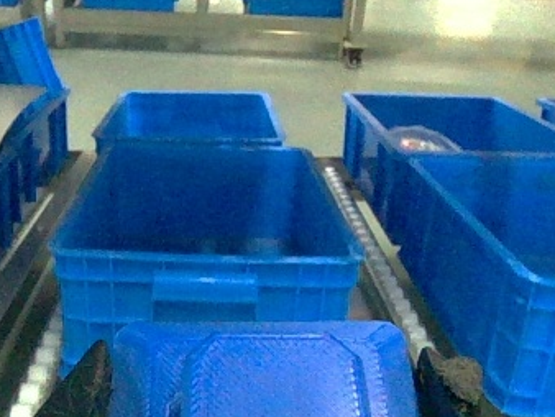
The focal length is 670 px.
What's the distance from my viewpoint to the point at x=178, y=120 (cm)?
143.8 cm

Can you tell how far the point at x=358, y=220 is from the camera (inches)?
48.9 in

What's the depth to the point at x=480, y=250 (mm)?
766 mm

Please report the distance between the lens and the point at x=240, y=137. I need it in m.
1.453 m

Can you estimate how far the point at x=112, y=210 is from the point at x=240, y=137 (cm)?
51.1 cm

